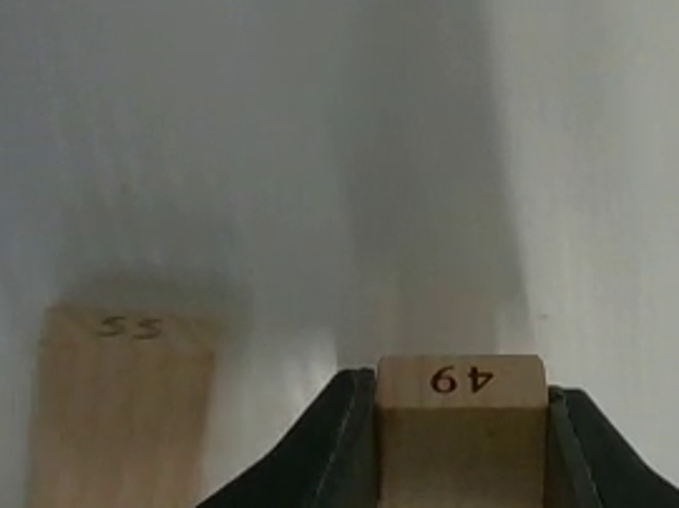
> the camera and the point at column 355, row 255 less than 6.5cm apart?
No.
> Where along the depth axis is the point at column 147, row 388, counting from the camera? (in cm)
15.9
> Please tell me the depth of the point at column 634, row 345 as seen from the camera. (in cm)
17.3
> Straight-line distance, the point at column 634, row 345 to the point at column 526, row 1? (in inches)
2.5
